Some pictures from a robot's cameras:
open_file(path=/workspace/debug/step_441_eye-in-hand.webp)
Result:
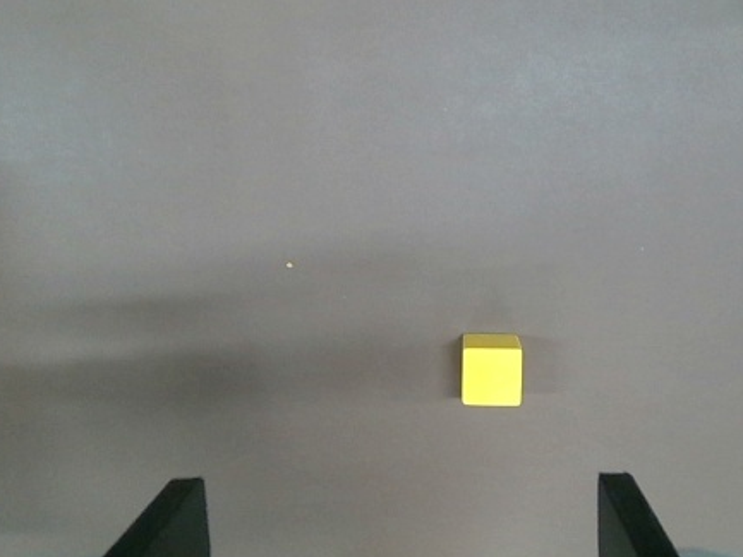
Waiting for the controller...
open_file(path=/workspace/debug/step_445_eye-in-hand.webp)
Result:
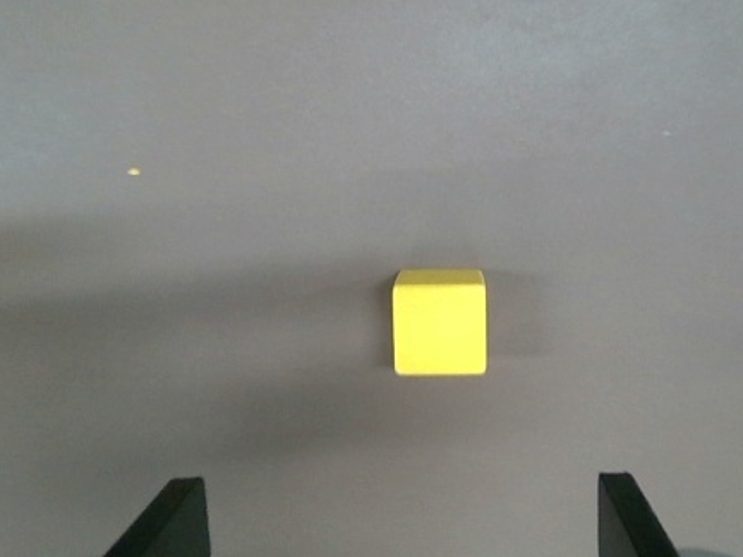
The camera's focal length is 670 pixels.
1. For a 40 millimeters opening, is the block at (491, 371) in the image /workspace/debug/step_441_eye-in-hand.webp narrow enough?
no
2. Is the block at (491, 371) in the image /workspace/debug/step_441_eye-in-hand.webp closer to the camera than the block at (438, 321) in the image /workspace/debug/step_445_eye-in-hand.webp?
no
